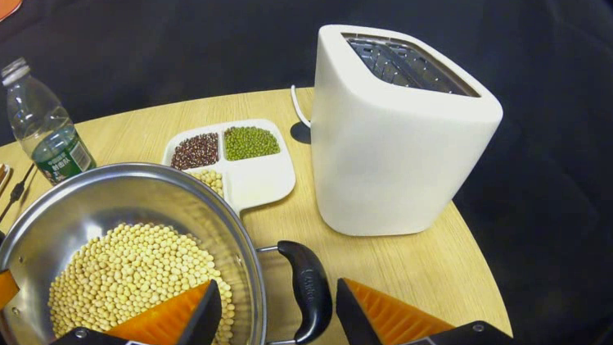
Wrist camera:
Prompt: Pixel x=216, y=43 is it farther from camera than the pot at x=110, y=216? Write 1 for yes and 0 for no.
Response: 1

Prompt: For this image, determine the depth of pixel x=362, y=99.
Response: approx. 13.5 cm

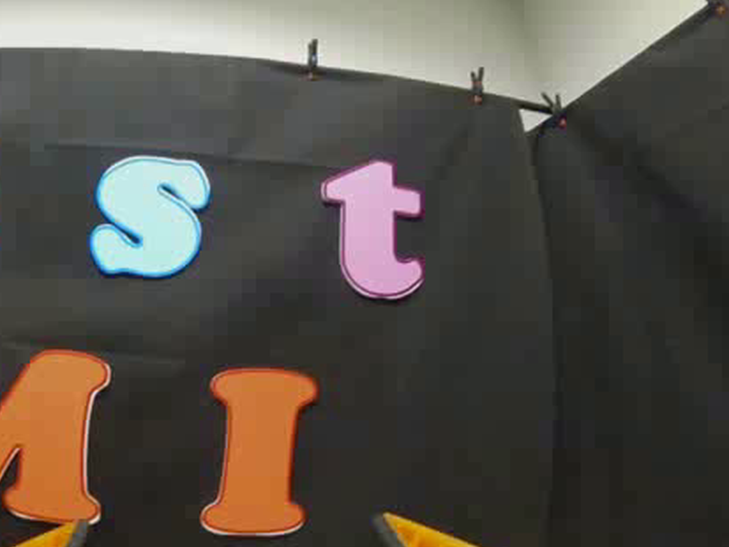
Prompt: For this image, determine the depth of pixel x=549, y=523.
Response: approx. 81.8 cm

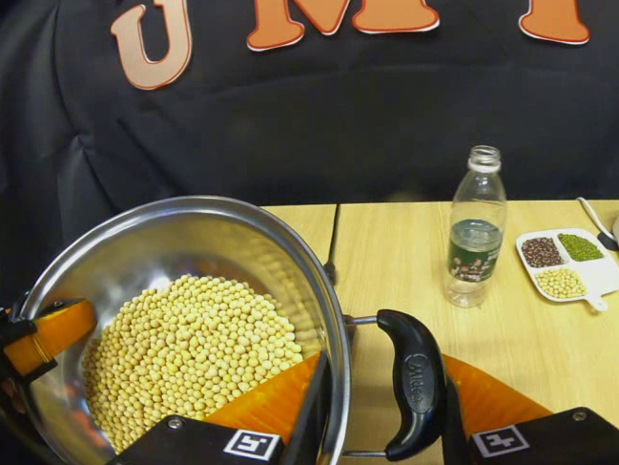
Prompt: For this image, determine the depth of pixel x=160, y=165.
Response: approx. 59.9 cm

